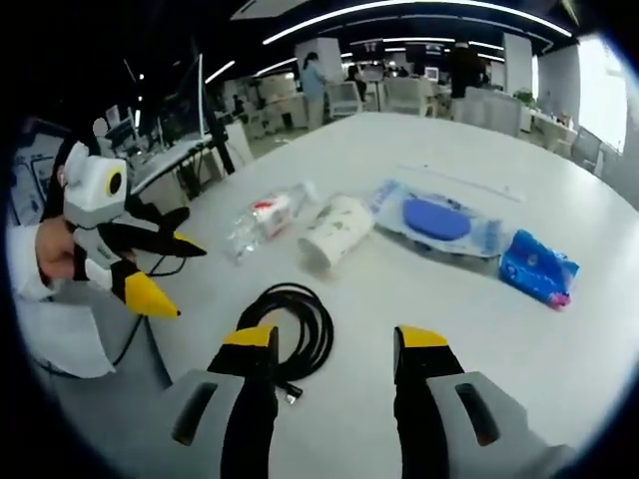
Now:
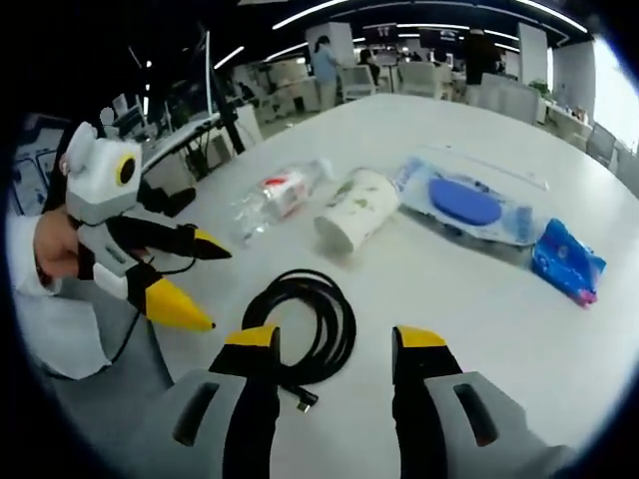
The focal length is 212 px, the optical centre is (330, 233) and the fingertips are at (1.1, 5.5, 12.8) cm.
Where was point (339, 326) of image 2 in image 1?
[319, 330]
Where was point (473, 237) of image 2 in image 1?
[442, 251]
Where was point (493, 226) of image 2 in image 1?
[462, 240]
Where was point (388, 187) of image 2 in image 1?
[362, 210]
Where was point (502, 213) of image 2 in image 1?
[472, 227]
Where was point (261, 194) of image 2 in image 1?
[251, 216]
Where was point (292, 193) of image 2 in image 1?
[278, 215]
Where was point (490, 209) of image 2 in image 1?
[460, 224]
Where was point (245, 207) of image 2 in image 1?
[237, 228]
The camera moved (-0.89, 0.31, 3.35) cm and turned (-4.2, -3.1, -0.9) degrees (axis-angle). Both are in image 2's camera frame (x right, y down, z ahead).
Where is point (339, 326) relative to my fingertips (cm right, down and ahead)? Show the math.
Same point in image 1: (319, 330)
Lens distortion: too large to triangulate
Depth by eye ≈ 17.5 cm
Right of the camera ≈ 0.8 cm
Down from the camera ≈ 8.3 cm
From the fingertips = (right, down, depth) - fingertips = (0.8, 8.3, 17.5) - (1.1, 5.5, 12.8) = (-0.3, 2.8, 4.7) cm
Would closing now pinch that exact spot? no
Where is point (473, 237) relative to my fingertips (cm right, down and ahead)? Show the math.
Same point in image 1: (442, 251)
Lens distortion: too large to triangulate
Depth by eye ≈ 19.5 cm
Right of the camera ≈ 15.8 cm
Down from the camera ≈ 0.4 cm
From the fingertips = (right, down, depth) - fingertips = (15.8, 0.4, 19.5) - (1.1, 5.5, 12.8) = (14.7, -5.1, 6.7) cm
Would closing now pinch that exact spot? no
